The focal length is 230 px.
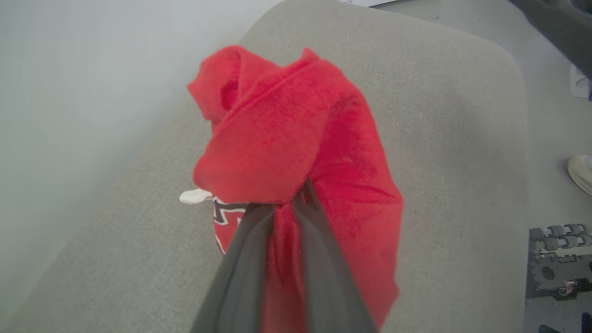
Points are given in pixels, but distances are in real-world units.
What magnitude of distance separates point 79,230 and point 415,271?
414 millimetres

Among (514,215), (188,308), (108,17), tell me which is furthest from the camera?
(108,17)

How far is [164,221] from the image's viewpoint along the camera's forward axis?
0.270 meters

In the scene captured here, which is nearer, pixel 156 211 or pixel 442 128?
pixel 156 211

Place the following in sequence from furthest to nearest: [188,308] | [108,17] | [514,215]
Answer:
[108,17], [514,215], [188,308]

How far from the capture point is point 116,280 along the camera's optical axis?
24.1cm

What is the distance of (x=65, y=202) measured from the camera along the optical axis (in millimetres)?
405

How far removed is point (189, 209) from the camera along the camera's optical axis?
0.274 metres

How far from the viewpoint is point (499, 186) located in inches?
11.09

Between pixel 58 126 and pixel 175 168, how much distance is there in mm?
241

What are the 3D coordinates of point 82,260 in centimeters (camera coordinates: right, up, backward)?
(-25.8, -12.4, -26.0)

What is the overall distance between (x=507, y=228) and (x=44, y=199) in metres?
0.699

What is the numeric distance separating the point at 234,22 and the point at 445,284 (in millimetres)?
723

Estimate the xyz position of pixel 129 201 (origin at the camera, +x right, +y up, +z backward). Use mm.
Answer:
(-219, -56, -293)

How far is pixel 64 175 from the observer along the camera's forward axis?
0.387 meters

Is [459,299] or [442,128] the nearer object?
[459,299]

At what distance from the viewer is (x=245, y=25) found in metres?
0.663

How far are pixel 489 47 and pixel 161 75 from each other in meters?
0.656

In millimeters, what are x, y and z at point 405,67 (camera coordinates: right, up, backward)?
(187, 156, -382)

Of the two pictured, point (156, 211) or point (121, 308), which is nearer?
point (121, 308)

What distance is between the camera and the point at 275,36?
45.5 cm

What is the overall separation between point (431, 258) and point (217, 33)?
25.98 inches

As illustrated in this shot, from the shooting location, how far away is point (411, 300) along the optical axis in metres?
0.219
